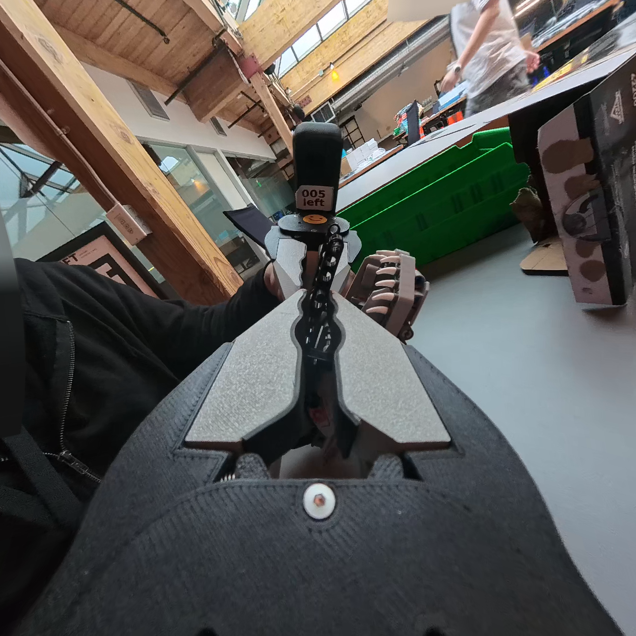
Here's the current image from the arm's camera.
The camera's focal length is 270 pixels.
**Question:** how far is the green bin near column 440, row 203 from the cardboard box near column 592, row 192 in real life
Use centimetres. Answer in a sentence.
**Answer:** A straight line from the cardboard box near column 592, row 192 to the green bin near column 440, row 203 would be 19.9 centimetres long.

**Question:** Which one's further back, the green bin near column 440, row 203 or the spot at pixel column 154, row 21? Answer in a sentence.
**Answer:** Between the spot at pixel column 154, row 21 and the green bin near column 440, row 203, the one that lies farther from the camera is the spot at pixel column 154, row 21.

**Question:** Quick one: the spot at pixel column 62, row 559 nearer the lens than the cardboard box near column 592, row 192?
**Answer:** No.

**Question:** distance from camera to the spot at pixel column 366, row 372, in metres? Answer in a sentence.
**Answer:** The camera sees the spot at pixel column 366, row 372 at a depth of 0.083 metres.

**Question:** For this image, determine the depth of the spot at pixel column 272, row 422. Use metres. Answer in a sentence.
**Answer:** The spot at pixel column 272, row 422 sits 0.068 metres from the camera.

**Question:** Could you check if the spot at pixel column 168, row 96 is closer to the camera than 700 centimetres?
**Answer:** Yes.

